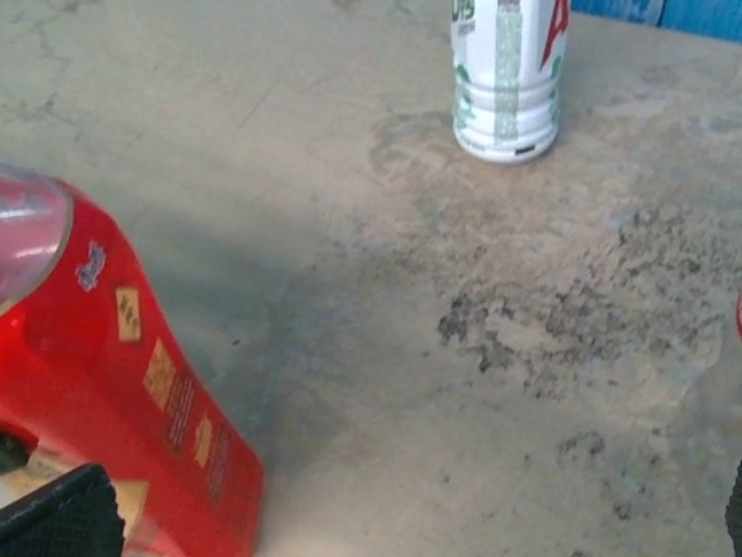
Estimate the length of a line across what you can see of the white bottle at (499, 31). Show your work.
Real size: about 6.3 cm
Edge pixels: (451, 31), (567, 31)
Size in pixels = 567 - 451 = 116 px
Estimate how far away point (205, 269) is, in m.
0.363
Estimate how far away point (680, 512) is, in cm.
25.8
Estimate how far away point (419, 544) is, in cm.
25.9
